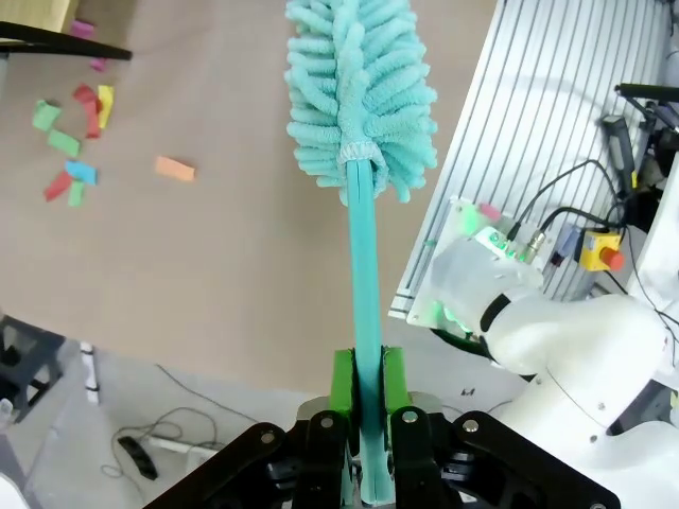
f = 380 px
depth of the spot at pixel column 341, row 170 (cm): 14.2
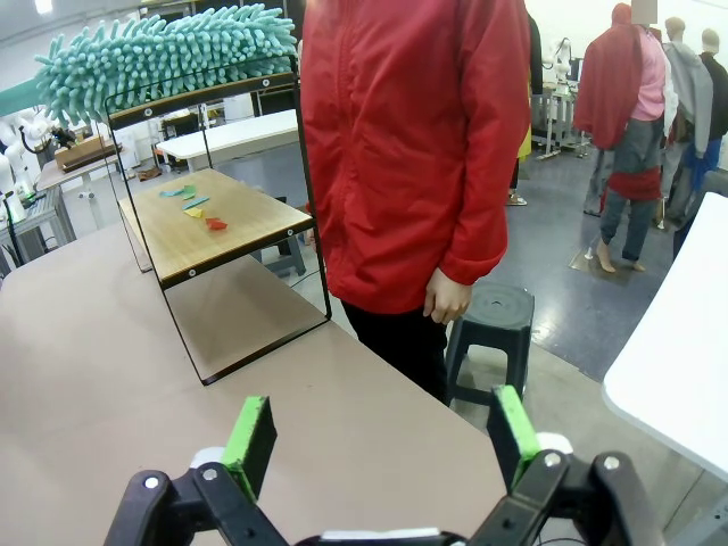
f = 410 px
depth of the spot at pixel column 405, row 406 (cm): 45.0
